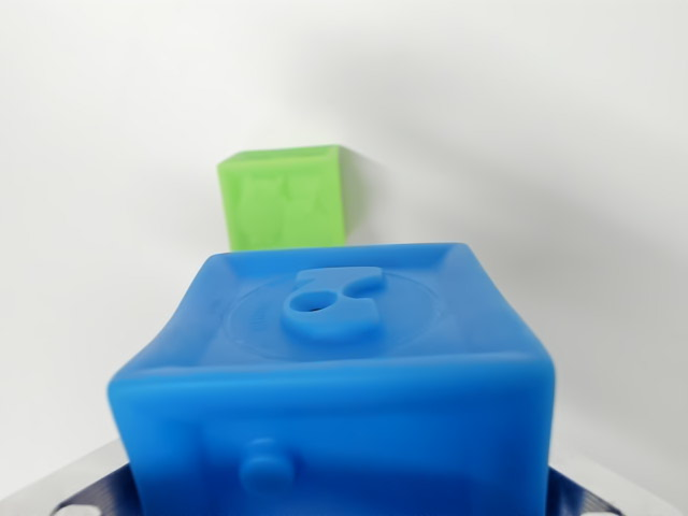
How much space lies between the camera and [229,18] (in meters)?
0.286

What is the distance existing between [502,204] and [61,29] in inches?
10.07

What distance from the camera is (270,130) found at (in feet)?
0.989

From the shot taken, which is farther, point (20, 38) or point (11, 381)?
point (11, 381)

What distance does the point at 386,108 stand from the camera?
0.978 ft

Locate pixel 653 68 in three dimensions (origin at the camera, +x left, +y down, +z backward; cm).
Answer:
(-16.0, -10.2, -29.2)

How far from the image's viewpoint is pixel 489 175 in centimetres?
30.8

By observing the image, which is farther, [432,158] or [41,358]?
[41,358]

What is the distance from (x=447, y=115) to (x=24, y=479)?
0.359m

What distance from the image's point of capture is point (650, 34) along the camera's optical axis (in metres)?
0.287

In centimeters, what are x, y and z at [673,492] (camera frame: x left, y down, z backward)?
(-21.5, 15.6, -36.7)

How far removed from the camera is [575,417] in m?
0.351

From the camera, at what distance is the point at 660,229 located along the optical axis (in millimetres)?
316

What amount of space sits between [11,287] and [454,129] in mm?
275

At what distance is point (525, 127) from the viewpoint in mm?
301

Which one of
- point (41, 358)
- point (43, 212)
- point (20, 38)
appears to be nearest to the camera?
point (20, 38)

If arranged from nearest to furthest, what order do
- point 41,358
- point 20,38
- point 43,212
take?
1. point 20,38
2. point 43,212
3. point 41,358

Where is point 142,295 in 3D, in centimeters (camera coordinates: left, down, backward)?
(12.6, 2.1, -32.8)

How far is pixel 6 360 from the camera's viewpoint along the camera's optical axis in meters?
0.340

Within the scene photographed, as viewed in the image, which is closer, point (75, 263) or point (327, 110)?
point (327, 110)

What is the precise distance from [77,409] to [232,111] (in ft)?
0.702

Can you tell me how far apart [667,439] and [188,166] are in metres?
0.344

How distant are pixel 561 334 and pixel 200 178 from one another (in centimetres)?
23.4
